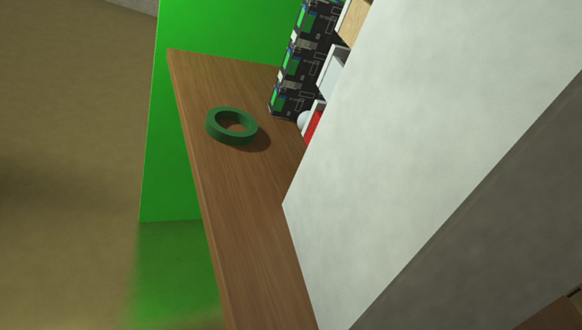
Query: How far is the surface at [285, 179] from me, looking through this camera?
Result: 26.0 in
Query: how far is the surface at [322, 165] from the surface at [303, 197] in real life
Result: 2.9 in
Query: does the camera sit more than 9.1 in from the surface at [504, 326]
Write 1 for yes and 0 for no.
Result: 1
Query: Could you estimate how far the surface at [322, 165] is from the camera?
Result: 18.9 in
